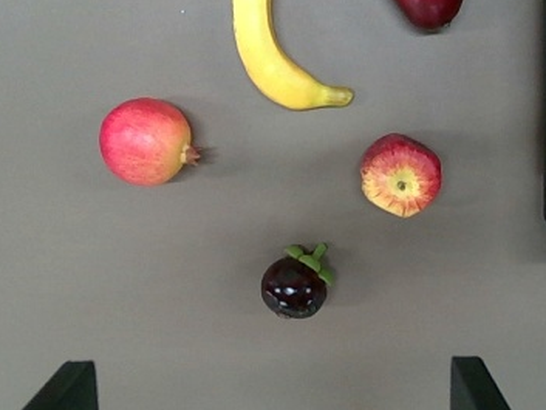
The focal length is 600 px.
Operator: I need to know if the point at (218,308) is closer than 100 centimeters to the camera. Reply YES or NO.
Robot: YES
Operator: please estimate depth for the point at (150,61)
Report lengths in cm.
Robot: About 55.6 centimeters
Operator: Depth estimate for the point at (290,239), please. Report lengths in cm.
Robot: About 59.5 centimeters
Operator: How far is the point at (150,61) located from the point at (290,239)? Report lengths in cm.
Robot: About 21.5 centimeters
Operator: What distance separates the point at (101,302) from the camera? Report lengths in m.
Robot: About 0.646 meters
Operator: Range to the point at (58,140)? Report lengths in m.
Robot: About 0.593 meters
